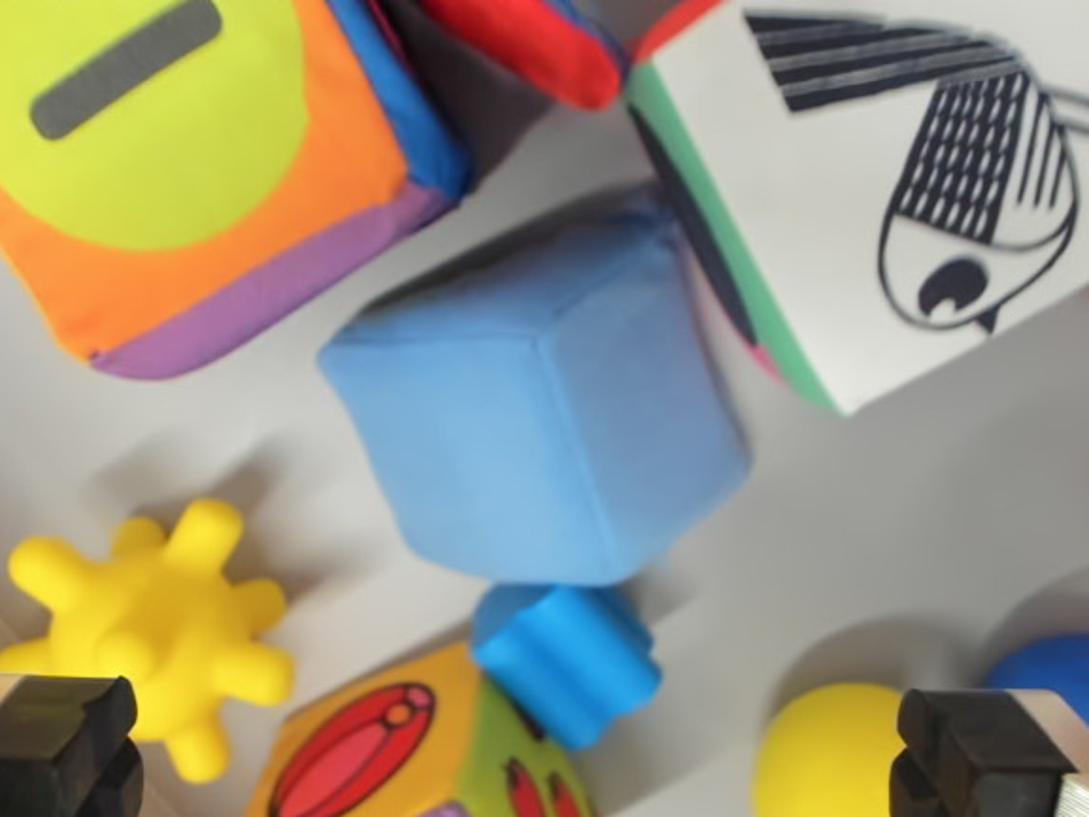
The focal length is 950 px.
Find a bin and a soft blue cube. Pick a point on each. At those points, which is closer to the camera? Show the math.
Bin: at (893, 510), depth ~ 27.2 cm
Soft blue cube: at (535, 406), depth ~ 21.4 cm
Comparison: 21.4 < 27.2
Closer: soft blue cube
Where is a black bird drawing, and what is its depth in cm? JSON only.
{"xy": [910, 170], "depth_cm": 17.1}
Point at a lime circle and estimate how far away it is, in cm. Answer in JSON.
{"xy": [157, 151], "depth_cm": 17.4}
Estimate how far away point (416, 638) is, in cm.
28.7
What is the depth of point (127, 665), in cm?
21.6
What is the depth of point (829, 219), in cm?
17.3
